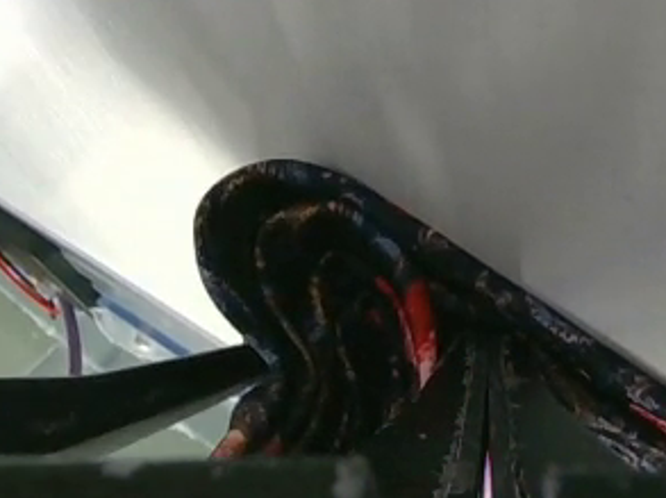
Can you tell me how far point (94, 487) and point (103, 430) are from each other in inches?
5.58

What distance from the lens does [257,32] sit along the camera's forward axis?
0.123 metres

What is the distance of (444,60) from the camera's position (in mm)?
97

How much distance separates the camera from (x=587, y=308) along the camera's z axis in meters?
0.123

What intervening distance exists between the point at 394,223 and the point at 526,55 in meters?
0.059

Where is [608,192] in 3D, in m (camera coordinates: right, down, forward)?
(0.031, -0.006, 0.096)

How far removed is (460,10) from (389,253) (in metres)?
0.063

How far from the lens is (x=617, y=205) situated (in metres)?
0.097

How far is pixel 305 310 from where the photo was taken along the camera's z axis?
16.6 centimetres

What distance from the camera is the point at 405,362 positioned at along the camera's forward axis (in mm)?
156

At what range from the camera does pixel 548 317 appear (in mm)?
132

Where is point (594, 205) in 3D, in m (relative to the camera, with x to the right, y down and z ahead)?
(0.031, -0.005, 0.100)

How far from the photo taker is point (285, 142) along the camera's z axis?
147mm

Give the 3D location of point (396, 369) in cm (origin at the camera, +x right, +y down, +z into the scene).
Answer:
(1.2, 2.2, 15.9)

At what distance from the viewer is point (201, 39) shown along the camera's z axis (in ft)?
0.451

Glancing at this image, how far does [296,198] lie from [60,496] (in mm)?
117
